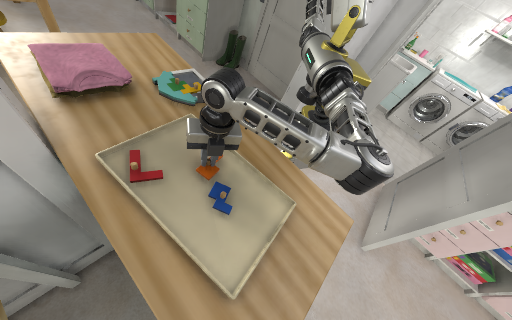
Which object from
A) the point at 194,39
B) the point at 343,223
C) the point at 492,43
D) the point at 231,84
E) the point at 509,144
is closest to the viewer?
the point at 231,84

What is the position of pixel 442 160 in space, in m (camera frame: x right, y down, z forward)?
(1.495, 0.004, 1.470)

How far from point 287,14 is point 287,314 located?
93.67 inches

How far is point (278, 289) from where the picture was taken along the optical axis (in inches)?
14.96

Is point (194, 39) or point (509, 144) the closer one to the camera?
point (509, 144)

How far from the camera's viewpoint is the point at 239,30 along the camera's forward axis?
2328mm

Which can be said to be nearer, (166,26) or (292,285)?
(292,285)

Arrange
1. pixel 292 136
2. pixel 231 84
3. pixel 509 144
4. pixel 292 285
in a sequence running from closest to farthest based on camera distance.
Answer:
1. pixel 231 84
2. pixel 292 136
3. pixel 292 285
4. pixel 509 144

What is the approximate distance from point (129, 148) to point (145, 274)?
288 millimetres

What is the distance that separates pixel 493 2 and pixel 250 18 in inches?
123.17

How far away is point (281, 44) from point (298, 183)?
203.7 centimetres

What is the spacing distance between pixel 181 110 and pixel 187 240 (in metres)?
0.402

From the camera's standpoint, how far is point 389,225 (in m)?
1.371

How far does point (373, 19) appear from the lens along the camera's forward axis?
1261mm

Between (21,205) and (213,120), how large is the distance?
54.2 centimetres

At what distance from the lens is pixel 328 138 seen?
30.8 centimetres

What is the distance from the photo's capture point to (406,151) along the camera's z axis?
266.9cm

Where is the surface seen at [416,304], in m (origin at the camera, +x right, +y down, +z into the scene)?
(1.145, 1.031, 1.308)

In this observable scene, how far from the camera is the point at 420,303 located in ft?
4.340

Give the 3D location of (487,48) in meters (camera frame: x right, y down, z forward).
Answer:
(3.185, -1.534, 2.523)

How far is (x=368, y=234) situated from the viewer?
4.850 ft

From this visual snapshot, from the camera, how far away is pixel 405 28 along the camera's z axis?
4.483ft

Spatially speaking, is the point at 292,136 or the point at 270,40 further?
the point at 270,40
